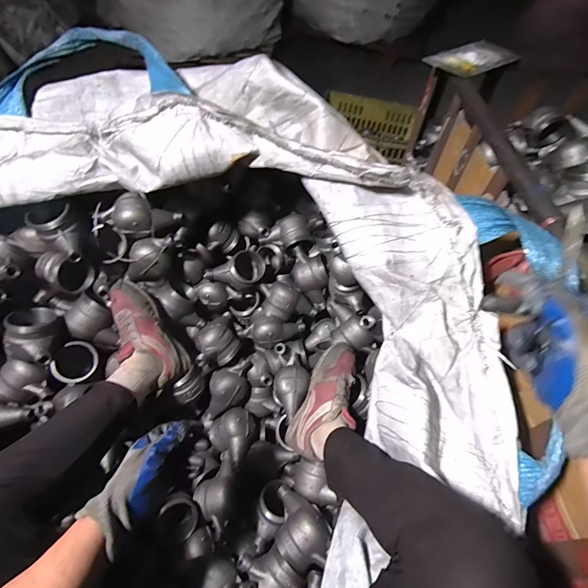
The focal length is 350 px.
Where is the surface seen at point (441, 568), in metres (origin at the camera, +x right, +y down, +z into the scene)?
(0.150, 0.279, 0.355)

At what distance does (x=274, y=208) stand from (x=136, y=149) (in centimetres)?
32.7

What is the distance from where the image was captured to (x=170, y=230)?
0.74 meters

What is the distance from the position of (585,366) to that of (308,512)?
0.52m

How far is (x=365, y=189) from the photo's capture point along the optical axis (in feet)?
1.93

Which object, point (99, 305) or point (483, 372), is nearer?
point (483, 372)

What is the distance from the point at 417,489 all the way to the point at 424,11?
2786 millimetres

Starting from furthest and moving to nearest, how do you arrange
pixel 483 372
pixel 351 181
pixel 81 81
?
pixel 81 81 → pixel 351 181 → pixel 483 372

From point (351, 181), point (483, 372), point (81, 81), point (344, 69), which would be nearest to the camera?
point (483, 372)

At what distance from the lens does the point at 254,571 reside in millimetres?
577

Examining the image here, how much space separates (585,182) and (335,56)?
2.20 metres

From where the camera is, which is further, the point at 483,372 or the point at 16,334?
the point at 16,334

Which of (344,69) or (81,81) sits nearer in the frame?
(81,81)

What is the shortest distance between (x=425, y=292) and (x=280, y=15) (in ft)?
7.68

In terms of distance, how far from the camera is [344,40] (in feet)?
7.21

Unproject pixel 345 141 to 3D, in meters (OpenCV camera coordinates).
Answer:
(0.084, -0.249, 0.571)

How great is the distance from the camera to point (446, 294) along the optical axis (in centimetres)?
57.1

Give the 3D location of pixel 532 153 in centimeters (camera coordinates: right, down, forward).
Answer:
(65.6, -38.6, 95.9)

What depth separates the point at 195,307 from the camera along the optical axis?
0.81 metres

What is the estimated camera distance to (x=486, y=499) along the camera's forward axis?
490 millimetres

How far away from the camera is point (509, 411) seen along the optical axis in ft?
1.54

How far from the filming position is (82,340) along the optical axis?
0.70 meters

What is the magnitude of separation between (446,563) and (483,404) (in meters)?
0.22
